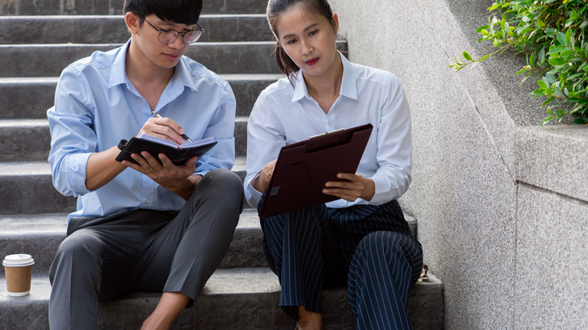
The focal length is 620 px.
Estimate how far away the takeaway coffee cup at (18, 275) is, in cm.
229.7
